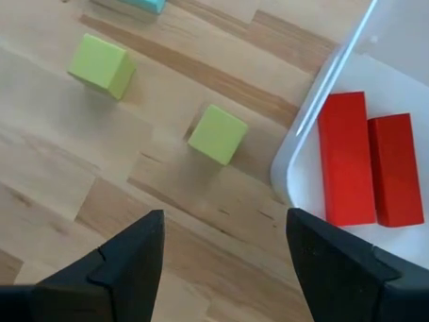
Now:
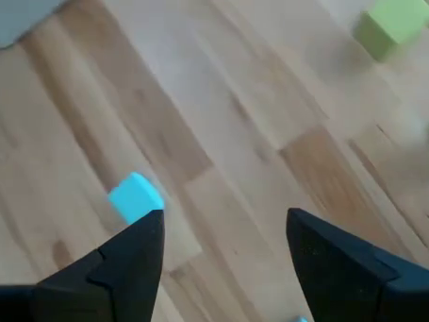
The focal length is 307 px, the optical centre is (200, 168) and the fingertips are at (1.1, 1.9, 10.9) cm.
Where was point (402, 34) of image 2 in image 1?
[106, 80]
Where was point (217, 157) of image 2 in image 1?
[21, 252]
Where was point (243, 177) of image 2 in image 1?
[51, 255]
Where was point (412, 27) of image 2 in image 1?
[112, 70]
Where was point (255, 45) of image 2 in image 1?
[7, 133]
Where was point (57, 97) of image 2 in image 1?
out of view
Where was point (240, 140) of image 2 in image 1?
[35, 225]
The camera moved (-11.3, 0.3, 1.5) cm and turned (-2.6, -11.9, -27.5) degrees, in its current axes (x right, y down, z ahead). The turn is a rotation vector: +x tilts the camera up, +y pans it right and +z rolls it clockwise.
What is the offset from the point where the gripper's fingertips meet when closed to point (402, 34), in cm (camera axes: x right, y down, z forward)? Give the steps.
In image 1: (106, 80)
Lens distortion: small
Corrected for the turn = (106, 80) rotated by (2.6, 11.9, 27.5) degrees = (222, 49)
Shift in x = 222 − 402 = -180 px
Pixels from centre = 222 − 200 = 22 px
Depth = (focal length × move right − pixels from centre × move ahead) ÷ shift = (307 × (-11.3) − 22 × 1.5) ÷ (-180) = (-3469.1 − 33) ÷ (-180) = -3502.1 ÷ (-180) = 19.5 cm
Right of the camera ≈ 13.0 cm
Down from the camera ≈ -8.6 cm
Offset = (right, down, depth) − fingertips = (13.0, -8.6, 19.5) − (1.1, 1.9, 10.9) = (11.9, -10.5, 8.6) cm
Would closing now pinch that exact spot? no
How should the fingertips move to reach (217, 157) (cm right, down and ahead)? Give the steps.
In image 1: (21, 252)
Lens distortion: small
Corrected for the turn = (21, 252) rotated by (2.6, 11.9, 27.5) degrees = (84, 162)
Shift in x = 84 − 217 = -133 px
Pixels from centre = 84 − 200 = -116 px
Depth = (focal length × move right − pixels from centre × move ahead) ÷ shift = (307 × (-11.3) − (-116) × 1.5) ÷ (-133) = (-3469.1 − (-174)) ÷ (-133) = -3295.1 ÷ (-133) = 24.8 cm
Right of the camera = (x − centre x) × depth ÷ focal length = (217 − 200) × 24.8 ÷ 307 = 1.4 cm
Down from the camera = (y − centre y) × depth ÷ focal length = (157 − 168) × 24.8 ÷ 307 = -0.9 cm
Offset = (right, down, depth) − fingertips = (1.4, -0.9, 24.8) − (1.1, 1.9, 10.9) = (0.3, -2.8, 13.9) cm
Would closing now pinch that exact spot? no
